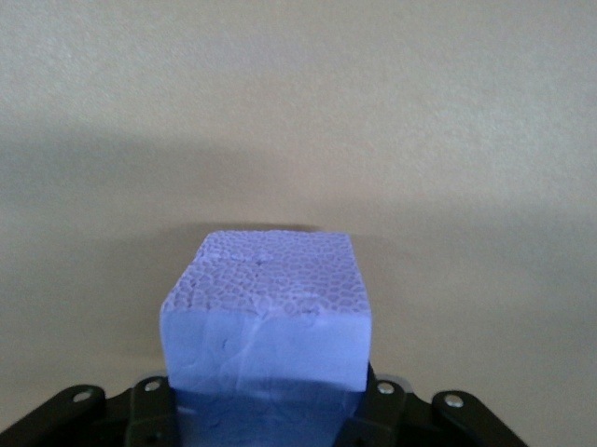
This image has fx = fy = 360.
Would you say the surface at (57, 63) is behind the surface at (244, 310), depth-wise, from the camera's view?
[A] Yes [B] No
-> A
Can you tell if the surface at (304, 128) is more than 10 inches away from the camera?
[A] No [B] Yes
-> A
Length of the straight line joining the surface at (183, 332) and the surface at (162, 227)?
[A] 3.3 inches [B] 30.6 inches [C] 14.6 inches [D] 7.0 inches
-> A
